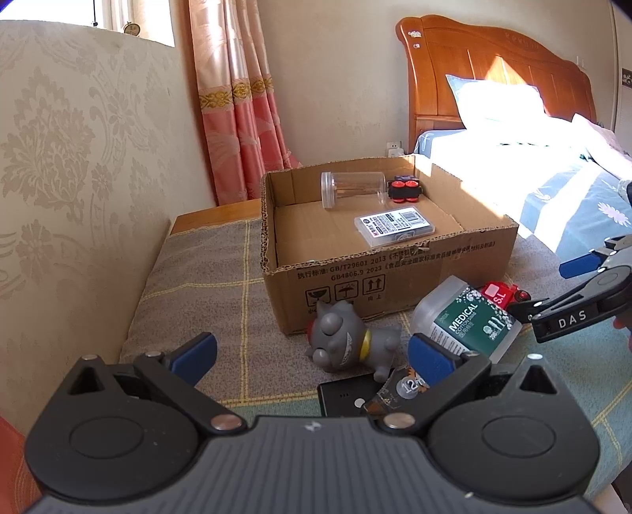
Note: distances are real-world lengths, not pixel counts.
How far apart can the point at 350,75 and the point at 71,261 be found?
1451mm

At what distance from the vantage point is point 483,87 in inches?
43.51

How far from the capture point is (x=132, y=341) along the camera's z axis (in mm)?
268

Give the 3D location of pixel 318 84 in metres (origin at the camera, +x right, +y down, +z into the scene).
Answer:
(0.032, -0.881, 1.243)

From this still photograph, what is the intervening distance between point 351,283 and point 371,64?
4.691ft

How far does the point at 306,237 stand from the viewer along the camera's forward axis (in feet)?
1.23

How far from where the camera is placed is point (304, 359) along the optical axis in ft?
0.82

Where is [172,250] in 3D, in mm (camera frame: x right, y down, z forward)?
(-211, -23, 410)

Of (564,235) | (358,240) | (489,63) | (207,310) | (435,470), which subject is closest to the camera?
(435,470)

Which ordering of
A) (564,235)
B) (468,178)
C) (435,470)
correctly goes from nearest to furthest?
1. (435,470)
2. (564,235)
3. (468,178)

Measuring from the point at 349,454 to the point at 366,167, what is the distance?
1.446 ft

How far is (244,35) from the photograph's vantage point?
2.385 feet

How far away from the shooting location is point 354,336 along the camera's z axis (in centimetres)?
21.1

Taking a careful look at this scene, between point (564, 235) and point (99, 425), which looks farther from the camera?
point (564, 235)

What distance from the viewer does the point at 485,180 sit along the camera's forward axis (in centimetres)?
88.0

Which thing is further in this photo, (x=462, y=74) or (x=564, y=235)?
(x=462, y=74)

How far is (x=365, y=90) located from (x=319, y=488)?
1.58 metres

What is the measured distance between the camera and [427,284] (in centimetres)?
26.2

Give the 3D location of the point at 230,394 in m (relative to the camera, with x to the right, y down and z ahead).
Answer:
(-0.069, 0.110, 0.227)

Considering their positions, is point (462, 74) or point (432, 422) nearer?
point (432, 422)

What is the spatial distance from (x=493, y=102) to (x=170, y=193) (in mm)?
1492

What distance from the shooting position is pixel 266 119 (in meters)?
0.96

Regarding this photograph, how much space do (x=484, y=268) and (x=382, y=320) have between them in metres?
0.12
